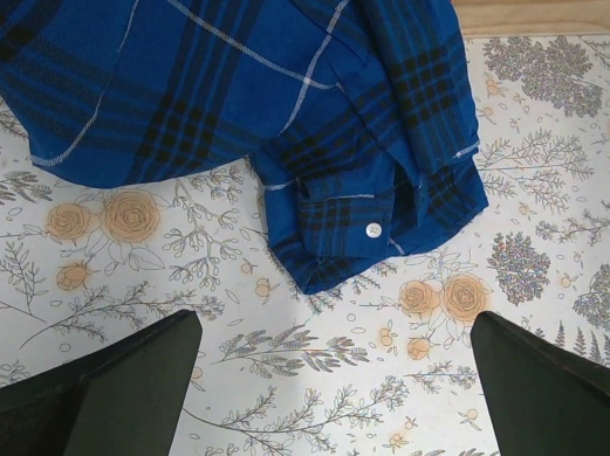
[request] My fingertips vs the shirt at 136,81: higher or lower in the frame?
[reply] In the frame, the fingertips appear lower than the shirt at 136,81.
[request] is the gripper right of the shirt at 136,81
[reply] yes
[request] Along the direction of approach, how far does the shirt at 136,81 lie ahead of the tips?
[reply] 4.7 inches along the approach axis.
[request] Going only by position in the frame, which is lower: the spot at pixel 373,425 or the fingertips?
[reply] The spot at pixel 373,425 is lower in the frame.
